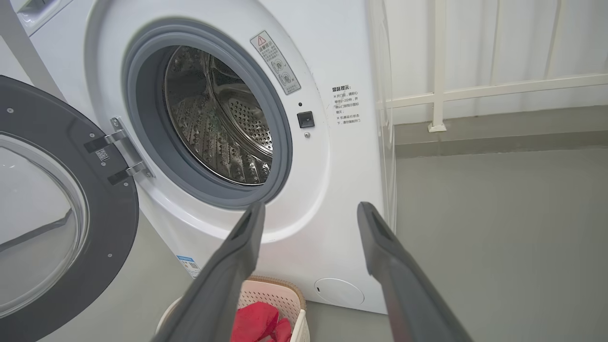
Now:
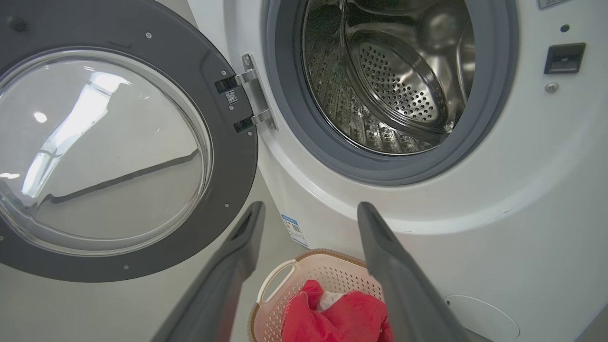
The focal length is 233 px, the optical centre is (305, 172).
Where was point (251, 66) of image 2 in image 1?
[119, 127]
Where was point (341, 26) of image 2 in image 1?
[208, 86]
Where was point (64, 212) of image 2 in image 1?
out of view
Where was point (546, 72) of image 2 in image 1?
[301, 127]
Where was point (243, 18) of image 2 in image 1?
[108, 90]
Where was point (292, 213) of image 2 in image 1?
[187, 252]
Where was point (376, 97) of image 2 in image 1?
[251, 139]
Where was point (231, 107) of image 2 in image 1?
[103, 164]
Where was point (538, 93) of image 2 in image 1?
[303, 138]
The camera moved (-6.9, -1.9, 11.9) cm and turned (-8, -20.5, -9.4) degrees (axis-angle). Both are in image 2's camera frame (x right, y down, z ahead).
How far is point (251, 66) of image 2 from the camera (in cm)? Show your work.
Same point in image 1: (119, 127)
Lens distortion: too large to triangulate
Depth by eye ~ 39.0 cm
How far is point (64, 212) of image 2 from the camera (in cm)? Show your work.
Same point in image 1: out of view, so can't triangulate
Depth by eye ~ 30.8 cm
